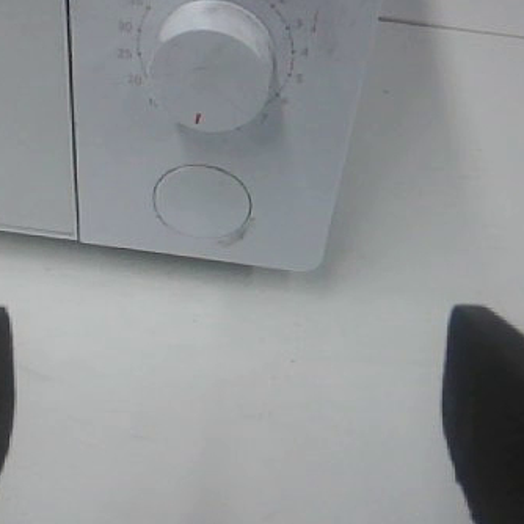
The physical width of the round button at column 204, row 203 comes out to 35 mm.
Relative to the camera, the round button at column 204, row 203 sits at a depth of 279 mm.
